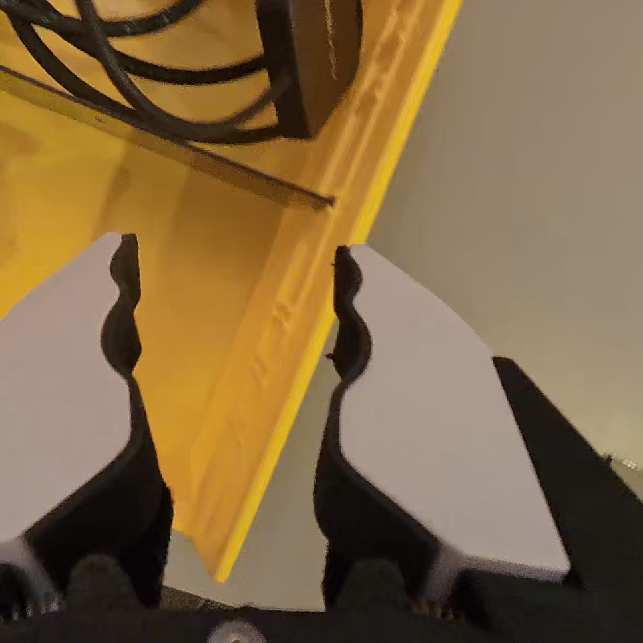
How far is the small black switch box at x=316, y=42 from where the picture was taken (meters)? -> 0.186 m.
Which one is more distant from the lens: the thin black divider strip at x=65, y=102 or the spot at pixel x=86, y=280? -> The thin black divider strip at x=65, y=102.
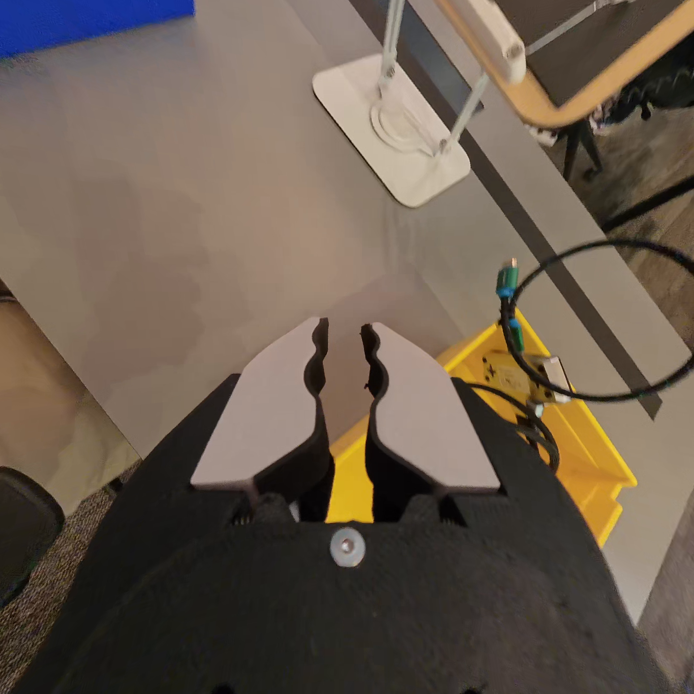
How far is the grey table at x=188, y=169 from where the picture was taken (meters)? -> 0.325 m.
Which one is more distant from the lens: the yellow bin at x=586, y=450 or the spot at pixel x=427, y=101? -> The spot at pixel x=427, y=101.
